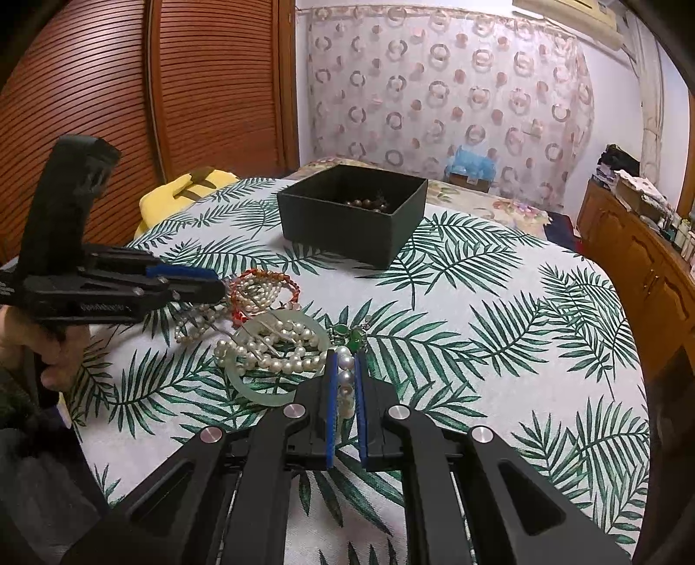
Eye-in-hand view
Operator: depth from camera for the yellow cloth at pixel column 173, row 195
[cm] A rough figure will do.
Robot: 62
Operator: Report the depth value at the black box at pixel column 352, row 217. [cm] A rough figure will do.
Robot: 23
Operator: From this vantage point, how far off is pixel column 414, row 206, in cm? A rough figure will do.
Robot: 27
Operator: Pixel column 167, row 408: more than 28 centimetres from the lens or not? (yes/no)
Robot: no
